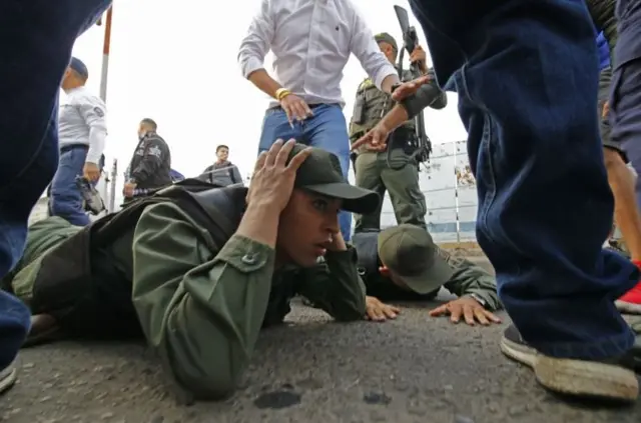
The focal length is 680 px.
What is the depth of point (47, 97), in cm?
121.8
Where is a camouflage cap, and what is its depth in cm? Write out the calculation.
Pixel: (332, 181)
Edges: (289, 153), (375, 210)
Size in the image = sqrt((375 - 289)^2 + (210 - 153)^2) = 103 px
Real size ≈ 26.2 cm
Depth = focal length * real size / size in the image = 680 * 26.2 / 103 = 173.0 cm
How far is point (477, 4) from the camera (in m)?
1.305
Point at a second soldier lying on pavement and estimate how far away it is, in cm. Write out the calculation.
Pixel: (421, 276)
Edges: (359, 256), (501, 304)
Size in the image = sqrt((501 - 359)^2 + (304 - 256)^2) = 150 px
Real size ≈ 53.1 cm
Depth = focal length * real size / size in the image = 680 * 53.1 / 150 = 240.7 cm
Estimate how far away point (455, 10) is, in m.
1.318
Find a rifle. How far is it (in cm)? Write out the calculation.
Pixel: (416, 72)
Edges: (400, 6), (424, 160)
Size in the image = sqrt((424 - 400)^2 + (160 - 6)^2) = 156 px
Real size ≈ 77.8 cm
Depth = focal length * real size / size in the image = 680 * 77.8 / 156 = 339.1 cm
